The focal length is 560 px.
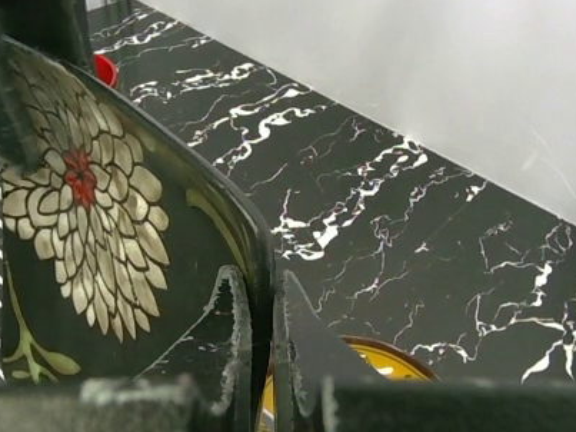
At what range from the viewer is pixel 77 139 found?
0.667 ft

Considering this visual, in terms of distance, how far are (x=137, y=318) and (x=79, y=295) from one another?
0.04 meters

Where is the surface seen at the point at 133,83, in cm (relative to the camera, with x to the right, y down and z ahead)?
(-18.4, -15.7, 65.8)

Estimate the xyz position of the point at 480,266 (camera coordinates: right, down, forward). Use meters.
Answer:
(0.165, 0.043, 0.484)

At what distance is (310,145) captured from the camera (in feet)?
1.95

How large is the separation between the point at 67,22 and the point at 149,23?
0.61 m

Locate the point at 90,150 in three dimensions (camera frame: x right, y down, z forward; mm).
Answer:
(-72, -24, 202)

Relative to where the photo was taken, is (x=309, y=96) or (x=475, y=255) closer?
(x=475, y=255)

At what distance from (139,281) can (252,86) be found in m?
0.50

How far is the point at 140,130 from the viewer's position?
178mm

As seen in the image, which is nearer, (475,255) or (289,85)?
(475,255)

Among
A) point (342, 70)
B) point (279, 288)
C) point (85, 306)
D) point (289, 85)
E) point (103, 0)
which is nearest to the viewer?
point (279, 288)

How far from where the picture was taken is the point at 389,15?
55.4cm

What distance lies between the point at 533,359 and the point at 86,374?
321 millimetres

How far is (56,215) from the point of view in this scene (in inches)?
9.18

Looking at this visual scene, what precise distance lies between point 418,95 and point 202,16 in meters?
0.33

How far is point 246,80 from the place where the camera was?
0.68 m

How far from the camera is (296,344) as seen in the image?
94mm

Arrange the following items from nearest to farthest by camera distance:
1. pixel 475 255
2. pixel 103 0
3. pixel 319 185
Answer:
pixel 475 255, pixel 319 185, pixel 103 0

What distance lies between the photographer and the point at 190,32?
0.76 metres

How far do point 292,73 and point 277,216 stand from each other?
25.0 centimetres

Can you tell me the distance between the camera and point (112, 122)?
7.34 inches
